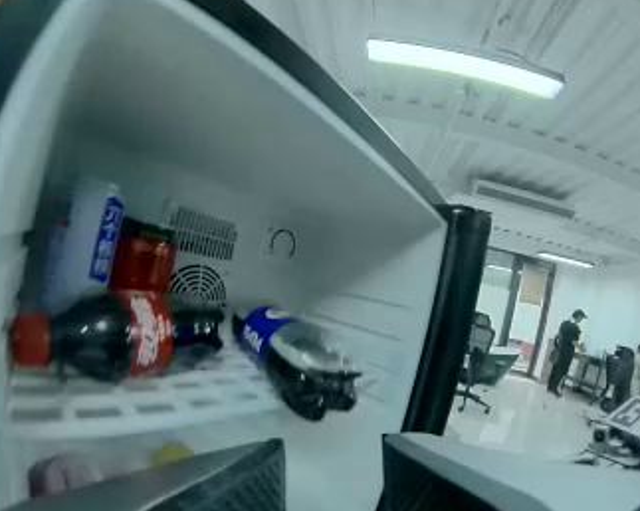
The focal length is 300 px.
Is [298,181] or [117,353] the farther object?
[298,181]

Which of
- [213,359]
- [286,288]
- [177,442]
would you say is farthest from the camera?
[286,288]

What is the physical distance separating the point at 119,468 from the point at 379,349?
0.35 metres

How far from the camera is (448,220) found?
13.69 inches

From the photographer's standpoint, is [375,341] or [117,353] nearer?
[117,353]

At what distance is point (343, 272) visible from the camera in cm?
41.8

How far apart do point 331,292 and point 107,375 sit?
0.31 meters

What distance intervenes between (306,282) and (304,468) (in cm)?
28.1

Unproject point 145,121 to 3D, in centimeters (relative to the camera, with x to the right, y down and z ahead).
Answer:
(-13.5, -10.7, 20.8)

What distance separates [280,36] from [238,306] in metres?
0.32

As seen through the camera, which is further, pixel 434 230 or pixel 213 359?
pixel 434 230

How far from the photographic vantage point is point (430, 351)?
0.33 m

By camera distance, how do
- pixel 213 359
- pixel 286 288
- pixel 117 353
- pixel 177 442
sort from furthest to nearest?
pixel 286 288, pixel 177 442, pixel 213 359, pixel 117 353

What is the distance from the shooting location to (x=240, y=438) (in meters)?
0.38

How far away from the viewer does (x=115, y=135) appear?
234 mm

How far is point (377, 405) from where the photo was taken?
34.1 centimetres

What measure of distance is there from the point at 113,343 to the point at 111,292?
0.04 metres

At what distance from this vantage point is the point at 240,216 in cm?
38.5

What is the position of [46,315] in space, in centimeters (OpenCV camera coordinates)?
(-16.2, 3.2, 13.9)

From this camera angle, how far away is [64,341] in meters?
0.14

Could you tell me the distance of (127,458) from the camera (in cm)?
27.2

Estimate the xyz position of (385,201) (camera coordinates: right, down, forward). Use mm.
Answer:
(69, -58, 311)

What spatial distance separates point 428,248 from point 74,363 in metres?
0.35
